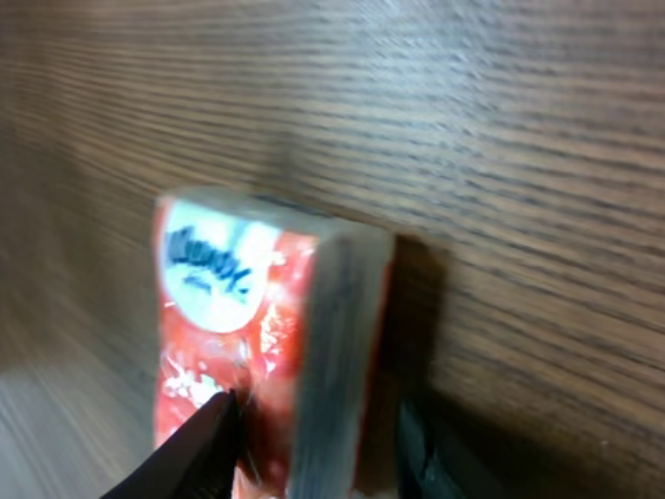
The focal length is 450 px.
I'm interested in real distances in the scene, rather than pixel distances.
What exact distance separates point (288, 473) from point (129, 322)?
0.122 metres

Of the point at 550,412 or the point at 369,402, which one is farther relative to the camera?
the point at 369,402

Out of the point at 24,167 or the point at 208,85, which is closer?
the point at 208,85

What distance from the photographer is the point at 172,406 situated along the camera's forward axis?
10.3 centimetres

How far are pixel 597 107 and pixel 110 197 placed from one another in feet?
0.545

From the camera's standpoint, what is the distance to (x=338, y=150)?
103 millimetres

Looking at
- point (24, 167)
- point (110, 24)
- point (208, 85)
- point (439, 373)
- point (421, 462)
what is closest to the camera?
point (421, 462)

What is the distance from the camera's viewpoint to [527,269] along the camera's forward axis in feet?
0.267

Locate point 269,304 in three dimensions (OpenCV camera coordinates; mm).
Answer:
(-11, 10, 79)

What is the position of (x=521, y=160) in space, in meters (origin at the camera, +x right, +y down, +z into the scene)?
(0.033, -0.016, 0.079)

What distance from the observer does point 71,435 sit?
240mm

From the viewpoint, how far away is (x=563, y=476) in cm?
8.2

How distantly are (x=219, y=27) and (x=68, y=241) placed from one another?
13.8cm

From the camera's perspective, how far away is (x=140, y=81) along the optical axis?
151 mm

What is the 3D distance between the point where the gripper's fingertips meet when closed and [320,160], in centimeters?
5.7

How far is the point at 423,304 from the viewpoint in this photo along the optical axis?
0.095m

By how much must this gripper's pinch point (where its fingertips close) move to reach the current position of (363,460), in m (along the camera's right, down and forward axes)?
(0.011, 0.017, 0.016)

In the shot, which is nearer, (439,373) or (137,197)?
(439,373)

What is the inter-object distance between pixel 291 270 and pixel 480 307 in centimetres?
3.8

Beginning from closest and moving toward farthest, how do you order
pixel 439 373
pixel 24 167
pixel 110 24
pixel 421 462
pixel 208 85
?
pixel 421 462
pixel 439 373
pixel 208 85
pixel 110 24
pixel 24 167

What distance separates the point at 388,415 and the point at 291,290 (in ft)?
0.153

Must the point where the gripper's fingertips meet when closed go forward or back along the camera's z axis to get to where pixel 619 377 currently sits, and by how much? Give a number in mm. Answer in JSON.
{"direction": "back", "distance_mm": 20}

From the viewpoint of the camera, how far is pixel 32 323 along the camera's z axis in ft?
0.838

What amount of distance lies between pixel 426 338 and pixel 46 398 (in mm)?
258

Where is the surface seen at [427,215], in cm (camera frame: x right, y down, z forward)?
(1.9, -0.7, 9.2)

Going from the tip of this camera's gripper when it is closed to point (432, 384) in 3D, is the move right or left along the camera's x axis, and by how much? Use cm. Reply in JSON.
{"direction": "right", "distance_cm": 2.5}

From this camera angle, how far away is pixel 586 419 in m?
0.078
